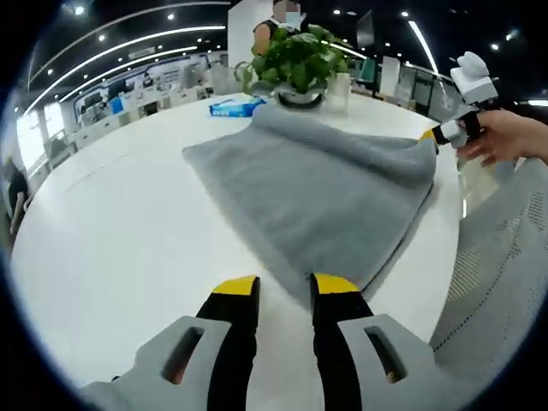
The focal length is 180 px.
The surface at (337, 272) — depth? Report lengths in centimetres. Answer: 11.8 centimetres
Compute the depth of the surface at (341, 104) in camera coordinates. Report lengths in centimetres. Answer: 55.0 centimetres
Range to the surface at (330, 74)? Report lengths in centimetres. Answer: 46.3 centimetres
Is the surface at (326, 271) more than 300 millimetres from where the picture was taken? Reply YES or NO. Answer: NO
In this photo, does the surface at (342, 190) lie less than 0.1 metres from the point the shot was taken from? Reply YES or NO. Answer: NO
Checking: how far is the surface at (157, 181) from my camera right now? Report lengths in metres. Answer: 0.225 metres
